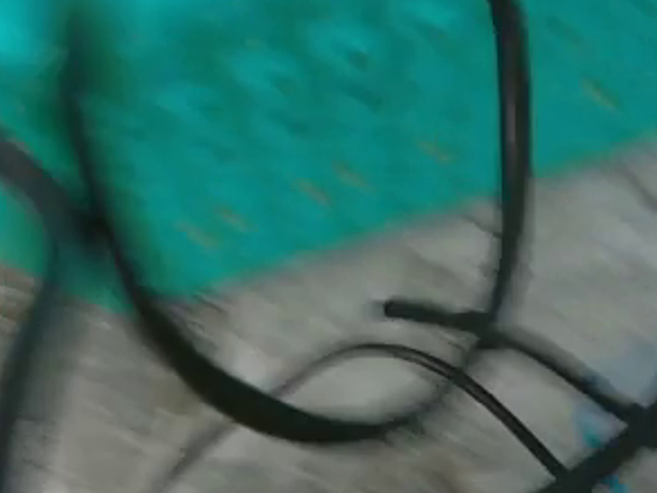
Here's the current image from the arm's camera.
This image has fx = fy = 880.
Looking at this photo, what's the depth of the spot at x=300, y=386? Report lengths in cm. Roughly 16.8 cm
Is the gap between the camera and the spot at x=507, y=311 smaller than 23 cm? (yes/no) Yes
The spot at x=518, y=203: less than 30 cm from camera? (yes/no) Yes
